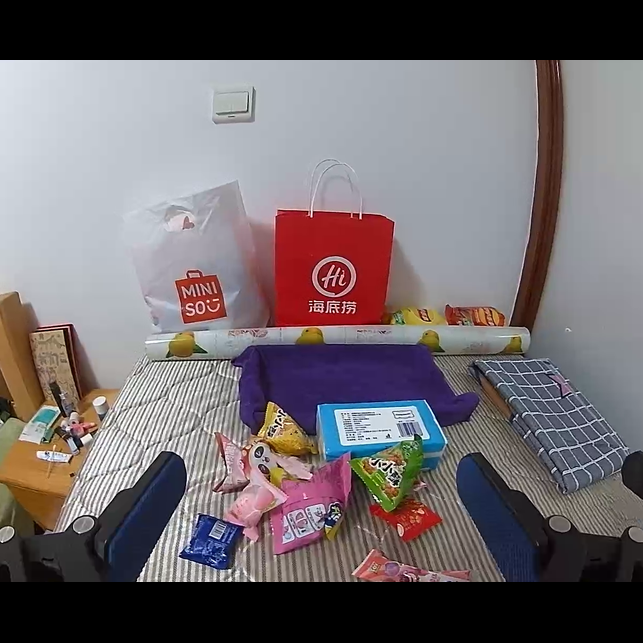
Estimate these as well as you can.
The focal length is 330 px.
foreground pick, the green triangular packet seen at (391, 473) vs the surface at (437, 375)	the green triangular packet seen at (391, 473)
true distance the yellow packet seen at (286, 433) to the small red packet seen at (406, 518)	17.8 centimetres
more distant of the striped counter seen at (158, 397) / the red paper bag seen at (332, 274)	the red paper bag
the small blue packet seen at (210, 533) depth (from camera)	27.0 centimetres
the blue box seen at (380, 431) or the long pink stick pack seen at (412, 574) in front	the long pink stick pack
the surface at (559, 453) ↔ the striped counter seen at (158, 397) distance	65.8 centimetres
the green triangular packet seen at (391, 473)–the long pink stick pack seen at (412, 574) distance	10.9 centimetres
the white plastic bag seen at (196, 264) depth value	55.3 centimetres
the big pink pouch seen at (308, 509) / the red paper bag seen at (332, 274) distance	44.4 centimetres
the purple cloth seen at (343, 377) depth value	57.8 centimetres
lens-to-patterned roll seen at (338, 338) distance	62.5 centimetres
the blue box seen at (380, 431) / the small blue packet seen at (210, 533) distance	23.3 centimetres
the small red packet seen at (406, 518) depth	28.8 centimetres
